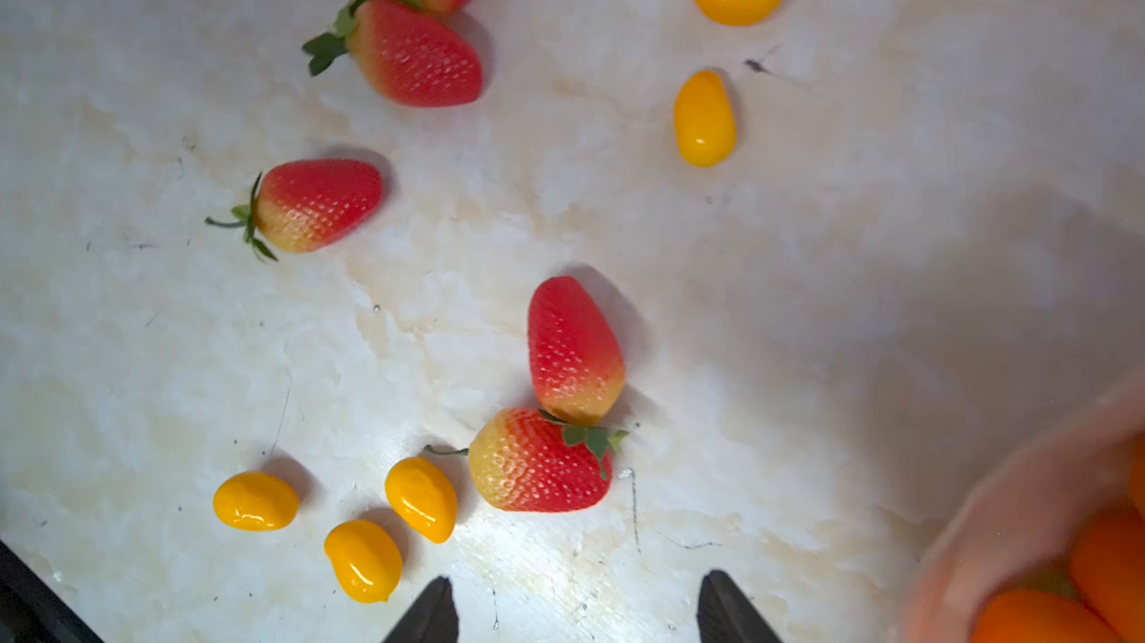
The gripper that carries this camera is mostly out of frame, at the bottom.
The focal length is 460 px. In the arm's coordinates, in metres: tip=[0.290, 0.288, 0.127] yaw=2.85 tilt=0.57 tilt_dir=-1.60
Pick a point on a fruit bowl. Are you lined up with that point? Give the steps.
Fruit bowl: at (1018, 521)
Going straight down, the gripper lands at: (624, 488)
Gap right in the image ≈ 0.140 m
Gap up in the image ≈ 0.000 m
Image right, in the arm's axes = (cos(yaw), sin(yaw)) = (cos(2.85), sin(2.85)) = (-0.958, 0.287)
Image up, in the arm's axes = (-sin(yaw), cos(yaw)) = (-0.287, -0.958)
Move = gap right × image right + gap up × image up = 0.140 × (-0.958, 0.287) + 0.000 × (-0.287, -0.958) = (-0.134, 0.040) m
New position = tip + move = (0.290, 0.288) + (-0.134, 0.040) = (0.156, 0.328) m
Distance to move = √((-0.134)² + 0.040²) = 0.140 m
Lined up (within 0.02 m)? 0.140 ≥ 0.02, so no
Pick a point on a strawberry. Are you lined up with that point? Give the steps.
Strawberry: at (312, 201)
Going straight down, the gripper lands at: (624, 488)
Gap right in the image ≈ -0.137 m
Gap up in the image ≈ 0.121 m
Image right, in the arm's axes = (cos(yaw), sin(yaw)) = (cos(2.85), sin(2.85)) = (-0.958, 0.287)
Image up, in the arm's axes = (-sin(yaw), cos(yaw)) = (-0.287, -0.958)
Move = gap right × image right + gap up × image up = -0.137 × (-0.958, 0.287) + 0.121 × (-0.287, -0.958) = (0.097, -0.155) m
New position = tip + move = (0.290, 0.288) + (0.097, -0.155) = (0.387, 0.133) m
Distance to move = √(0.097² + (-0.155)²) = 0.183 m
Lined up (within 0.02 m)? 0.183 ≥ 0.02, so no
